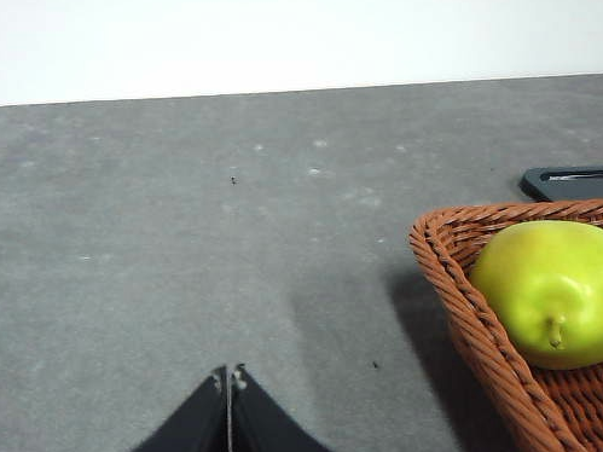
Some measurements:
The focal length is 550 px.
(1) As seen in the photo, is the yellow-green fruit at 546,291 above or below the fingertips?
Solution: Above.
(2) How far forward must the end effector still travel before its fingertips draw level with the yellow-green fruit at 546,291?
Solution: ~10.1 cm.
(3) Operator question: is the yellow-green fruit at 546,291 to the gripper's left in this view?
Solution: No.
